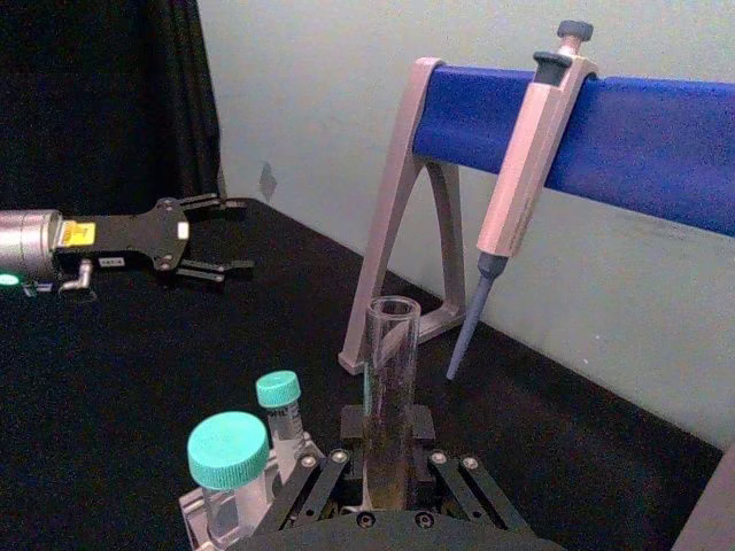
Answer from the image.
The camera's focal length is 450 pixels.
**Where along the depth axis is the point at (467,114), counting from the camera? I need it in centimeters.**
32.3 centimeters.

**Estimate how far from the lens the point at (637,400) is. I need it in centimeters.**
40.2 centimeters.

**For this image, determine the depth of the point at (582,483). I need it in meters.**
0.325 meters.

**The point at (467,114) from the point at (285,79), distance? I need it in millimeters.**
477 millimeters.

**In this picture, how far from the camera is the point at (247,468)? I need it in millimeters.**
187 millimeters.

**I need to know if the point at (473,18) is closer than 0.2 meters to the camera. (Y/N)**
N.

